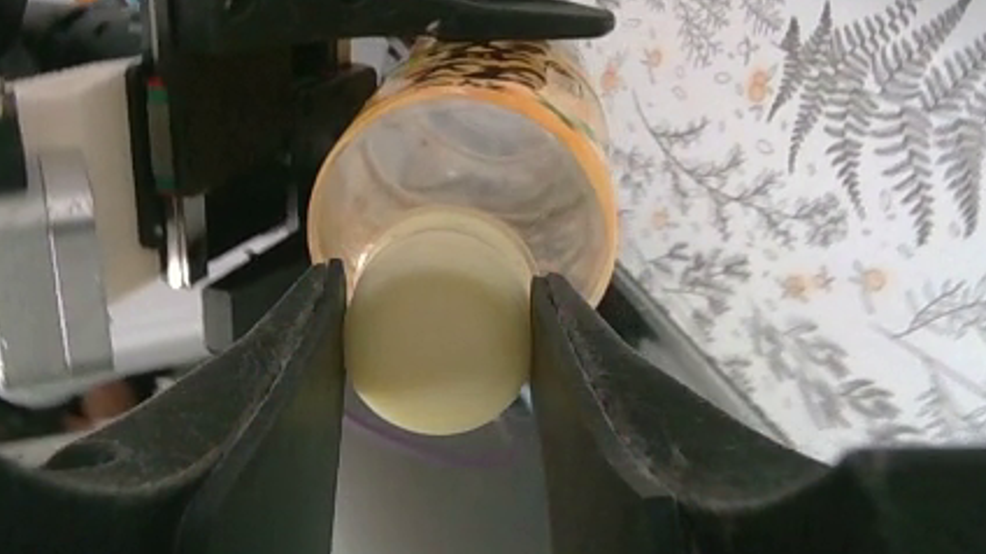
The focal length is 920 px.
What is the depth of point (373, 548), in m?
0.826
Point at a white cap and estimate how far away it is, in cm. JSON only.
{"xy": [438, 343], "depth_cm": 14.0}
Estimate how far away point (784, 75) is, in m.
0.425
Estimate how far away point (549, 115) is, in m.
0.178
